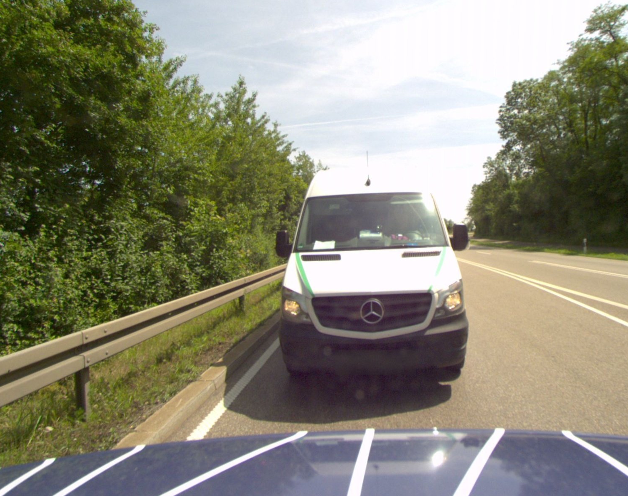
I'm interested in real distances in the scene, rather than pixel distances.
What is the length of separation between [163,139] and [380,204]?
18.6ft

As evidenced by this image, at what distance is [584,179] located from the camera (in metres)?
30.6

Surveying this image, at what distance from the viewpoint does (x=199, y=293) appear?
33.9 feet

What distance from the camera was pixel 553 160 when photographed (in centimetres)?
3922

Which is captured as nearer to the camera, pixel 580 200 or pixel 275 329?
pixel 275 329

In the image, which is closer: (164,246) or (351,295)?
(351,295)

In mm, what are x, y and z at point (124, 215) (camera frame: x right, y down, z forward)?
(-4066, -733, 9246)

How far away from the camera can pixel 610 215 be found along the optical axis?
29487 mm

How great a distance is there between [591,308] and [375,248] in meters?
5.86

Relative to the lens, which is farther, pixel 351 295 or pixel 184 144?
pixel 184 144

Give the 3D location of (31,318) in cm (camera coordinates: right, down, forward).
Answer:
(-370, 94, 584)

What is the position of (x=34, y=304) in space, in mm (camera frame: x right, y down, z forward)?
(-3838, 793, 6118)

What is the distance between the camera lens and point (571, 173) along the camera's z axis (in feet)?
124

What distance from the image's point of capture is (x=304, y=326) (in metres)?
3.52

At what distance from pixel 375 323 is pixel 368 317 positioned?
101mm

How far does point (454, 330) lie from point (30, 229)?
21.4 ft

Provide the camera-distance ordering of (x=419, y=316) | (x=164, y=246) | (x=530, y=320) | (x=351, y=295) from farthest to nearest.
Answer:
(x=164, y=246)
(x=530, y=320)
(x=351, y=295)
(x=419, y=316)

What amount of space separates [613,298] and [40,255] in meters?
11.1

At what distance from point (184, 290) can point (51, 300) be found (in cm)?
358

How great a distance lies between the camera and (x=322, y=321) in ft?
11.4

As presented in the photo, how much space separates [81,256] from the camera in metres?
7.48

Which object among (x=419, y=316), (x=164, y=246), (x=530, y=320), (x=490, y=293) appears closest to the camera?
(x=419, y=316)

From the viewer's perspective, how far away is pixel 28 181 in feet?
20.6
